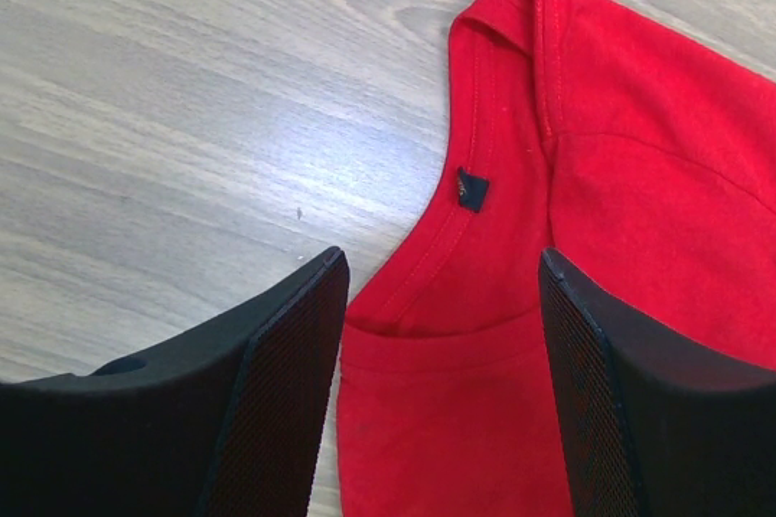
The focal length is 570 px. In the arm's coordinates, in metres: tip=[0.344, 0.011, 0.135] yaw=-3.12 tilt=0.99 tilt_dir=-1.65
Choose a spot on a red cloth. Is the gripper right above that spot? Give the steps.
Red cloth: pixel (734, 206)
Going straight down, the gripper lands at: (413, 258)
Error right in the image ≈ 0.160 m
Error up in the image ≈ 0.025 m
Image right, in the arm's axes = (cos(yaw), sin(yaw)) = (cos(-3.12), sin(-3.12)) = (-1.000, -0.022)
Image up, in the arm's axes = (-sin(yaw), cos(yaw)) = (0.022, -1.000)
Move = error right × image right + error up × image up = 0.160 × (-1.000, -0.022) + 0.025 × (0.022, -1.000) = (-0.159, -0.029) m
Goal = tip + move = (0.344, 0.011) + (-0.159, -0.029) = (0.185, -0.018) m
Length of the move = √((-0.159)² + (-0.029)²) = 0.162 m
Lined up (within 0.02 m)? 0.162 ≥ 0.02, so no
